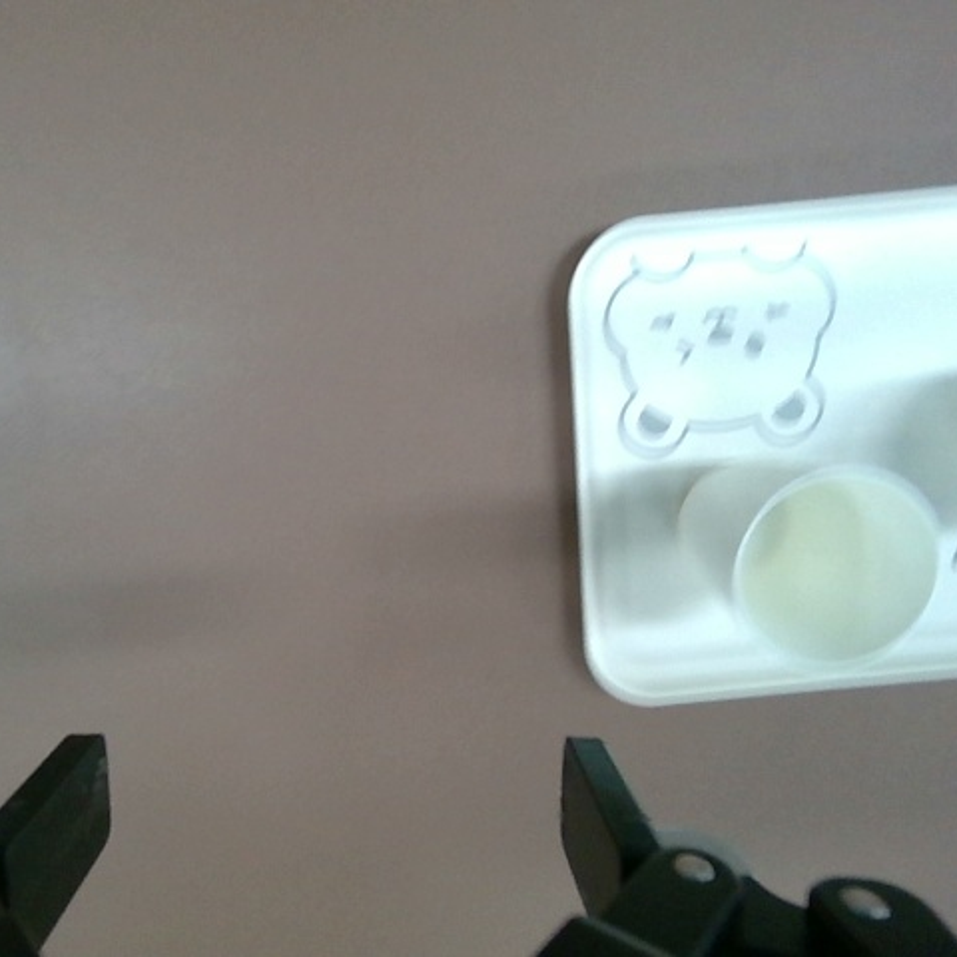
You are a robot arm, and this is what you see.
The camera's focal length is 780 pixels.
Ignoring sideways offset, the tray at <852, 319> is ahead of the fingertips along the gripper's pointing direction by 19 cm.
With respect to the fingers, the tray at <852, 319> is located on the right.
